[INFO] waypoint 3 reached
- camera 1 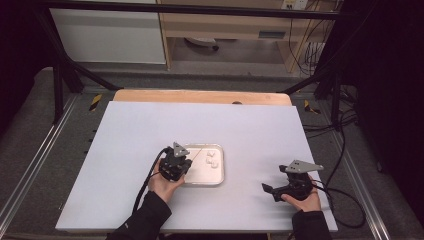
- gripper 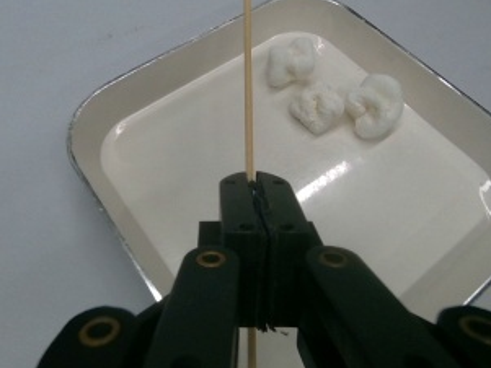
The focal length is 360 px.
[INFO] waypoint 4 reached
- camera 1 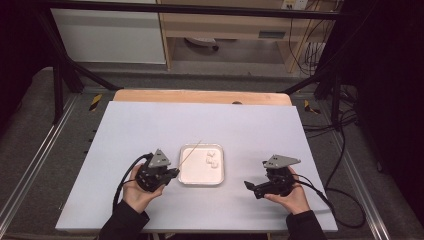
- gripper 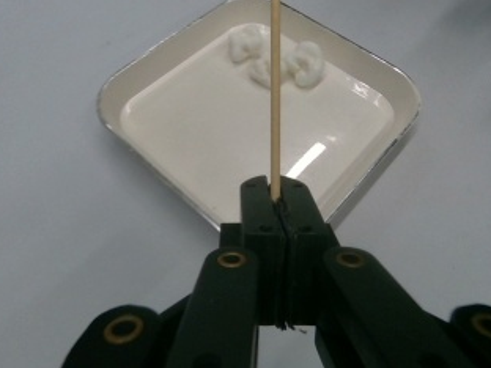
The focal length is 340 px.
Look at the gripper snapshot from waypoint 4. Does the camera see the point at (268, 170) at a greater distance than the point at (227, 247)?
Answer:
Yes.
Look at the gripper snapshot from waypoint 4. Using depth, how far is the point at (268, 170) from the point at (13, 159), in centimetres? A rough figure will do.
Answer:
15 cm.
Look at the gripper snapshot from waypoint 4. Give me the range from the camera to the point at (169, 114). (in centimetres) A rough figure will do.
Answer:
21 cm.
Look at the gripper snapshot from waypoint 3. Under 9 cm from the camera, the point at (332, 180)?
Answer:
No.
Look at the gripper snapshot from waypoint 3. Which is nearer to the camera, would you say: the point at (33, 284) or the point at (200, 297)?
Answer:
The point at (200, 297).
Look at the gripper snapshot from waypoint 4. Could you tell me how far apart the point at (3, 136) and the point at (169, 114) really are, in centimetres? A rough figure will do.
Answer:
10 cm.
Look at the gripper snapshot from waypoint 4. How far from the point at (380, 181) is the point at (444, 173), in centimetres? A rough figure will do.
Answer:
4 cm.
